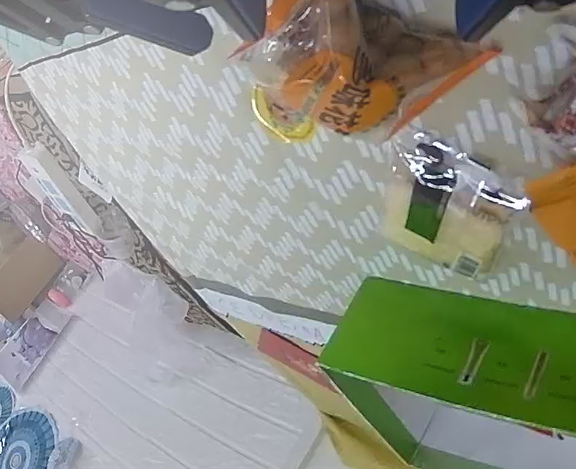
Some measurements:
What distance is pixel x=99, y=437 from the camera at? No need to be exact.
About 106 cm
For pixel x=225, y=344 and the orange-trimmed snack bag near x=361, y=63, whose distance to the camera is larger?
Pixel x=225, y=344
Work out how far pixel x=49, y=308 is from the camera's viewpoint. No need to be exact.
About 147 cm
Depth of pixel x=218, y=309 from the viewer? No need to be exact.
About 60 cm
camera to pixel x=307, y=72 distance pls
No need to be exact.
About 17 cm
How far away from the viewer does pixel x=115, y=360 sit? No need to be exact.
About 120 cm
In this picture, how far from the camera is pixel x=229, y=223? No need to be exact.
About 41 cm
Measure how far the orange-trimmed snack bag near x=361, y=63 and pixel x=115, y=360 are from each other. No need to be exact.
About 117 cm
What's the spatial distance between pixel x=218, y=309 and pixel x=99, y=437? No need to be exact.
About 67 cm
